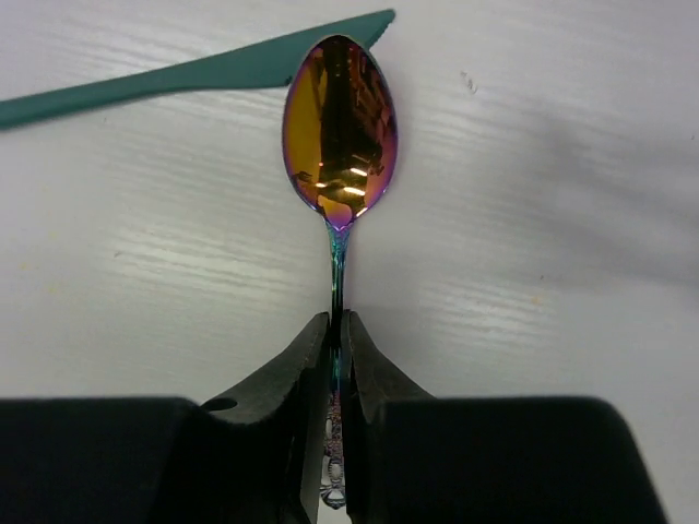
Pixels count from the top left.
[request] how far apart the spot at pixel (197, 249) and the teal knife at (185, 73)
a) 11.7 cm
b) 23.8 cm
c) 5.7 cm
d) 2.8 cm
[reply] c
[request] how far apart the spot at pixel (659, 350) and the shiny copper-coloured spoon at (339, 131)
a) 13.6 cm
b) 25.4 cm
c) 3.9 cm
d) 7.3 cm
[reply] a
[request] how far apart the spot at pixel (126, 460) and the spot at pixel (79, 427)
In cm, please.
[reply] 0.5 cm
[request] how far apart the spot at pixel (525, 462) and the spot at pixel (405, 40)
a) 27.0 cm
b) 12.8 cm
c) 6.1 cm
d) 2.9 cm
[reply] b
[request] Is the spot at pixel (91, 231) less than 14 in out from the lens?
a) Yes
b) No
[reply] a
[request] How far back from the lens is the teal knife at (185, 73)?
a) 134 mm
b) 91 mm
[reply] a
